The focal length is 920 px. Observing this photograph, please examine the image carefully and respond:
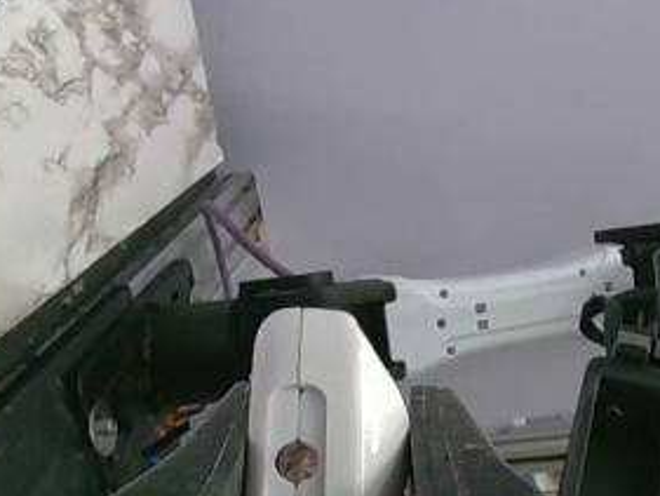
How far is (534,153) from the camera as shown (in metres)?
0.79

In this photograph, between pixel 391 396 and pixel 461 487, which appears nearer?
pixel 461 487

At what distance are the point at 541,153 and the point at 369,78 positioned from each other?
0.16 meters

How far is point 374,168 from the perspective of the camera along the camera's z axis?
0.82 meters

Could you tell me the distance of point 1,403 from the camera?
1.376 feet

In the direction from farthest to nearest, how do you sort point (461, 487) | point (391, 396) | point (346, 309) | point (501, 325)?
1. point (501, 325)
2. point (346, 309)
3. point (391, 396)
4. point (461, 487)

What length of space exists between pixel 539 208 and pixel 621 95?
11.8 centimetres

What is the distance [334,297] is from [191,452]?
0.40m

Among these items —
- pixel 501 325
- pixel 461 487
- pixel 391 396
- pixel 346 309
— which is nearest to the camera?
pixel 461 487

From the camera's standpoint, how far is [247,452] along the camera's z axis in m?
0.11

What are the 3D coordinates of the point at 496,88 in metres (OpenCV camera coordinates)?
(0.142, -0.134, 0.775)

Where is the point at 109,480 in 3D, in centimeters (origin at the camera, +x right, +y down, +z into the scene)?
(-11.8, 12.5, 49.8)

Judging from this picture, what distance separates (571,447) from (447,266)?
0.60m

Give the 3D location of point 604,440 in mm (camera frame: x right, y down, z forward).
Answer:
(71, 50, 232)

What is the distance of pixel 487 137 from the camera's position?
79.0 centimetres

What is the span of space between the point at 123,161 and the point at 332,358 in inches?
19.39

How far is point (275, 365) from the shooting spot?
0.382 feet

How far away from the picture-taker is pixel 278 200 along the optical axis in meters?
0.84

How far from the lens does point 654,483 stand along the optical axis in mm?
224

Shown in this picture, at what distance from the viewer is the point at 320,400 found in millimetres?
113

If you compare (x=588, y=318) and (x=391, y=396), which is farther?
(x=588, y=318)

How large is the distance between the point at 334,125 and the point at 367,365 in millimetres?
703

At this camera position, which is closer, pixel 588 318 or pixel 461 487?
pixel 461 487
